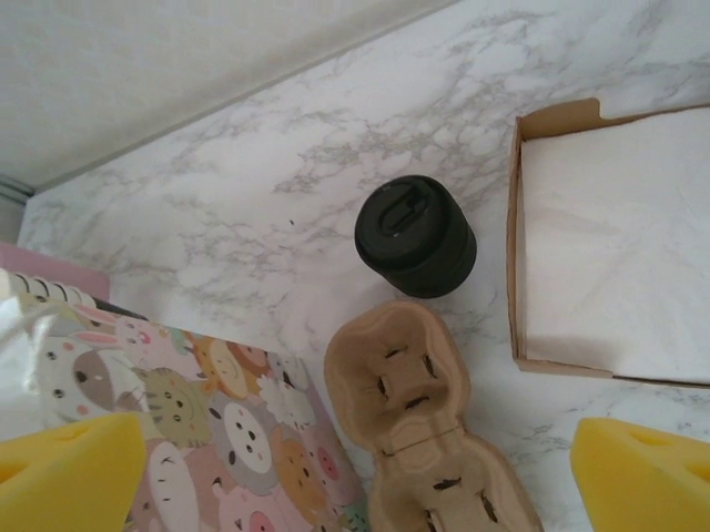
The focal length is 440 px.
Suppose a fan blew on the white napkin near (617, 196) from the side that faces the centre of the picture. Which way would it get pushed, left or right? Right.
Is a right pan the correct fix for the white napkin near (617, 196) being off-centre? Yes.
